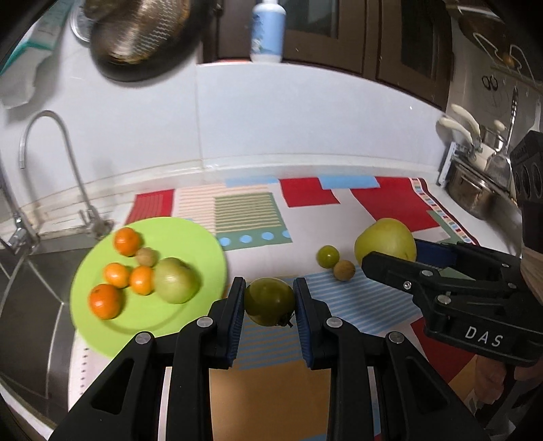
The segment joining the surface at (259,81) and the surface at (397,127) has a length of 14 in.
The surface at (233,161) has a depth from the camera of 15 in.
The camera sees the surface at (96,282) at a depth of 8 in.
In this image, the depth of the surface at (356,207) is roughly 15 in.
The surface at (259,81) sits 12 in from the camera.
